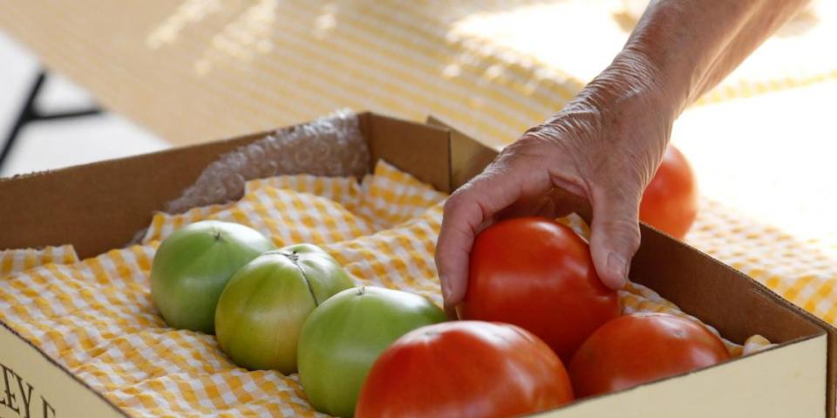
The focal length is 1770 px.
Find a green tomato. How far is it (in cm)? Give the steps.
Position in the image: (275, 305)
Edges: (229, 356), (323, 251)
Span in the image = sqrt((323 - 229)**2 + (356 - 251)**2) = 141 px
True span ~ 7.8 cm
Distance = focal length * true span / span in the image = 1770 * 7.8 / 141 = 97.9 cm
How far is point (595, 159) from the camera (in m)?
0.994
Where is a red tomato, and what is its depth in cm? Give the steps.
Position in the image: (538, 282)
Edges: (473, 247), (608, 320)
Span in the image = sqrt((608 - 473)**2 + (320 - 247)**2) = 153 px
True span ~ 8.1 cm
Distance = focal length * true span / span in the image = 1770 * 8.1 / 153 = 93.7 cm
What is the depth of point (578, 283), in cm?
94.1
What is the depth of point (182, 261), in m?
1.056
